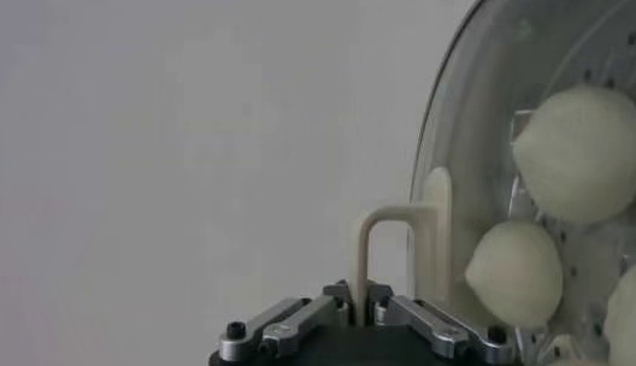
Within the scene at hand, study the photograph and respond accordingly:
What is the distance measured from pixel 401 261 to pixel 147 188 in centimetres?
34.7

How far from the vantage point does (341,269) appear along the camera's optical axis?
1.730ft

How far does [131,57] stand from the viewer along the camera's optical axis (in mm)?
524

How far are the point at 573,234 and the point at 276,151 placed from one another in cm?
36.5

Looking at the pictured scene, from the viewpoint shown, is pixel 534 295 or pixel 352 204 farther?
pixel 352 204

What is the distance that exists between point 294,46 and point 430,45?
0.18 metres

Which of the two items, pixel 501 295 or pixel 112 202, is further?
pixel 112 202

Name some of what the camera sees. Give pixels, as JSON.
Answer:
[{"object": "steamed baozi", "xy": [581, 152]}]

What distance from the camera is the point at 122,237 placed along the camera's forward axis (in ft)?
1.72

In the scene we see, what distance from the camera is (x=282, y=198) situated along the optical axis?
53.0cm

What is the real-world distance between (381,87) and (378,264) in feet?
0.78

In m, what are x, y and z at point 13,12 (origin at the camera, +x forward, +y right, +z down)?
(0.526, -0.385, -0.216)

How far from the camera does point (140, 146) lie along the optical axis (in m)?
0.52

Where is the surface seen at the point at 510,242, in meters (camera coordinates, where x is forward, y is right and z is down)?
(0.265, 0.133, 0.041)

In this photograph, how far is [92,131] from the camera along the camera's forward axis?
524mm

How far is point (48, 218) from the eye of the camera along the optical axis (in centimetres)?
52.5

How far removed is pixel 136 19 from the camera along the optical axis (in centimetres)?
52.4
